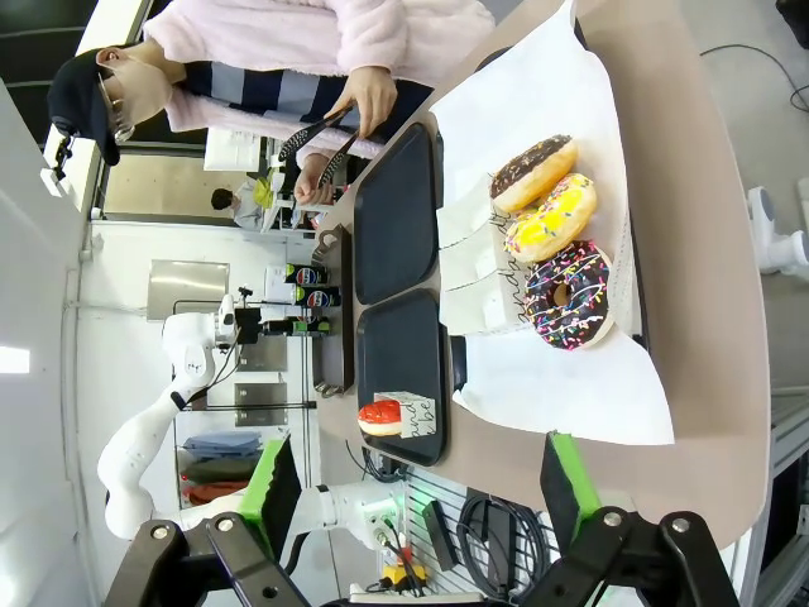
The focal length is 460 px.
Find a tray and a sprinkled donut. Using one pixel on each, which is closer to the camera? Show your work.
Tray: pixel (400, 334), depth ≈ 70.1 cm
Sprinkled donut: pixel (565, 290), depth ≈ 35.1 cm
Depths: 35.1 < 70.1
Closer: sprinkled donut
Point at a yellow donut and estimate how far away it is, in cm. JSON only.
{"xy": [540, 233], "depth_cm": 34.7}
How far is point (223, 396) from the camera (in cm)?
349.5
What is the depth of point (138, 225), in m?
3.61
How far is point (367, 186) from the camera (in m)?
0.84
